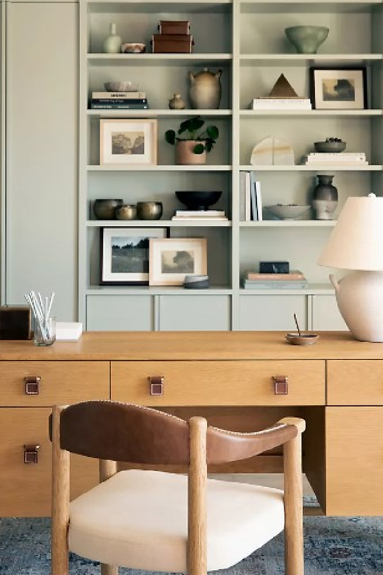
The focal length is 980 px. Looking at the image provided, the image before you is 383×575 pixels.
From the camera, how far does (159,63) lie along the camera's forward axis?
5.79m

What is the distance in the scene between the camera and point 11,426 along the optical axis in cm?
308

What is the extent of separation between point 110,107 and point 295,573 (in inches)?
143

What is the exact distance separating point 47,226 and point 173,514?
3.40 meters

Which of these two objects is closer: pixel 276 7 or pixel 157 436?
pixel 157 436

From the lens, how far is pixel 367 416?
10.1 ft

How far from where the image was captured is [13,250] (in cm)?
558

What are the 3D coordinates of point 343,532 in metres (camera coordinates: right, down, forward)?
(0.59, 0.95, 3.75)

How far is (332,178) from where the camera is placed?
5.72m

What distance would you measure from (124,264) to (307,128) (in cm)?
135

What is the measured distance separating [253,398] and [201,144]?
2.76 metres

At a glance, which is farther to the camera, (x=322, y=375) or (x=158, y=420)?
(x=322, y=375)

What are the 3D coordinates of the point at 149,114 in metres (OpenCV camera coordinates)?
(-0.24, -0.96, 5.57)

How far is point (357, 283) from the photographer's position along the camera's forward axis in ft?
10.6

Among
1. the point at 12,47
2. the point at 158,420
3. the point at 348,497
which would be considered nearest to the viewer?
the point at 158,420

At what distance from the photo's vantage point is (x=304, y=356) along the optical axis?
307 cm

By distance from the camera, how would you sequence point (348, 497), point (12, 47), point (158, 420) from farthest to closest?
1. point (12, 47)
2. point (348, 497)
3. point (158, 420)

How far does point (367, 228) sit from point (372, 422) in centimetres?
63

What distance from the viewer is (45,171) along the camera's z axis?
18.3 ft

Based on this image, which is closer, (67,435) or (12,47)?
(67,435)

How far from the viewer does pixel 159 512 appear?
2396 millimetres

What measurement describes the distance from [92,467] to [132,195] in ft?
9.84

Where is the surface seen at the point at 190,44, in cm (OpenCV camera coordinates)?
(-1, -135, 554)
